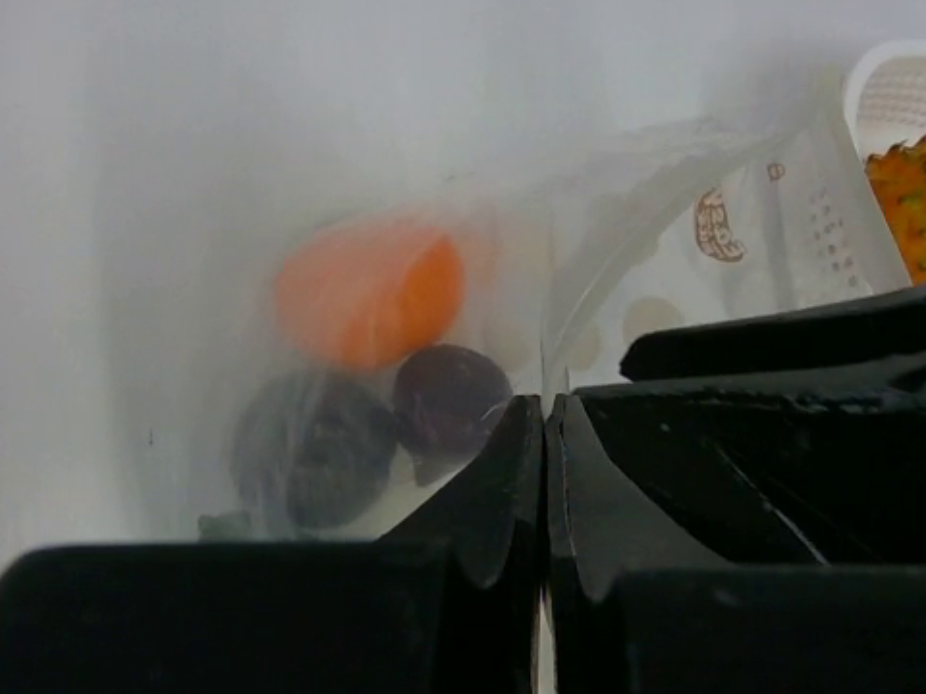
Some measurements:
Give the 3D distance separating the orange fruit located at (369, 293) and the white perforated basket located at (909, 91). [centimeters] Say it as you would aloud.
Thirty-eight centimetres
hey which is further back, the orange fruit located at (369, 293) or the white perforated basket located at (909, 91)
The white perforated basket
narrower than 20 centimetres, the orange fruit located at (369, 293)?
Yes
